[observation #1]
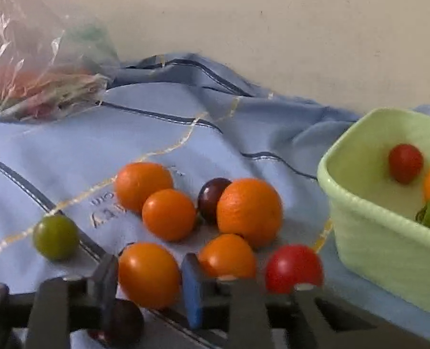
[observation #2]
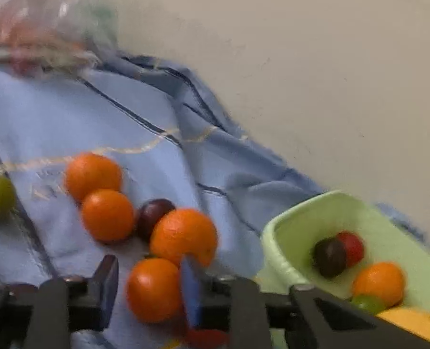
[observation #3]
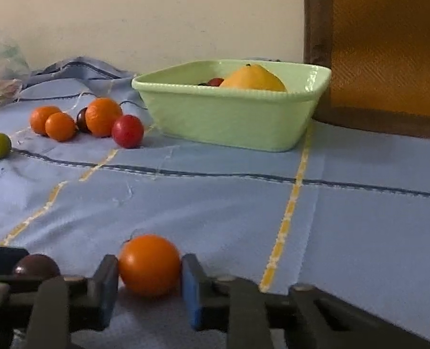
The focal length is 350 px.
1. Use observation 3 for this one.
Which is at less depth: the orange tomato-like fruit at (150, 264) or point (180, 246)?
orange tomato-like fruit at (150, 264)
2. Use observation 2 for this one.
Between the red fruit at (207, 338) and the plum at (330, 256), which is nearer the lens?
red fruit
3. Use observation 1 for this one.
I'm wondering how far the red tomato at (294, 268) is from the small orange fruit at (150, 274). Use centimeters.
6.5
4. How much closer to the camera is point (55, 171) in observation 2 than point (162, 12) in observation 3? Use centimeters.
25.9
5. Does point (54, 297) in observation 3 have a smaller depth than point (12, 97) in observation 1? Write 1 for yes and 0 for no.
1
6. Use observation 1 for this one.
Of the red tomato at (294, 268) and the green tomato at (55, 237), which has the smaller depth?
red tomato
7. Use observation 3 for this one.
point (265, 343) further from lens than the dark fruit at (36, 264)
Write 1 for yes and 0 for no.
0
